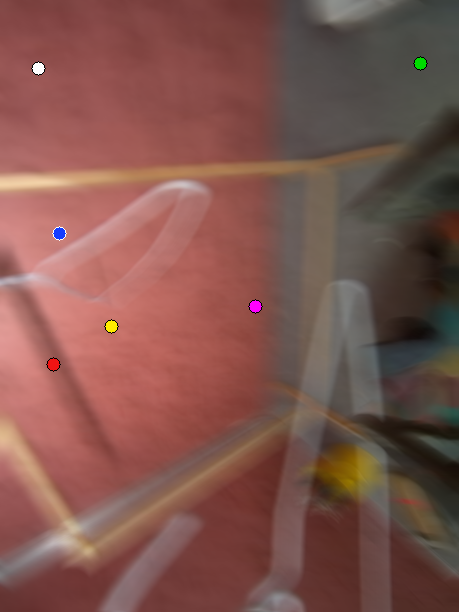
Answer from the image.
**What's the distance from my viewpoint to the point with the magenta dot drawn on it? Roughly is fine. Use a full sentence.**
Relative to the camera, the point with the magenta dot drawn on it sits at a depth of 76 cm.

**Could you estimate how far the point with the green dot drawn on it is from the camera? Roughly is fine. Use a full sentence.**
The distance between the lens and the point with the green dot drawn on it is 38 cm.

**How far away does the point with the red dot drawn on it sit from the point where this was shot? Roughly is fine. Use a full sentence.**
The camera is separated from the point with the red dot drawn on it by 50 cm.

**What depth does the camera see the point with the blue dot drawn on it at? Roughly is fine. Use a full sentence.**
The point with the blue dot drawn on it appears at a camera distance of 44 cm.

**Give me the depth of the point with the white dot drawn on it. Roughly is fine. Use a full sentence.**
The point with the white dot drawn on it sits 37 cm from the camera.

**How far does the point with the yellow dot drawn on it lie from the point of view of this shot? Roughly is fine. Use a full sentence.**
The estimated depth of the point with the yellow dot drawn on it from the camera is 54 cm.

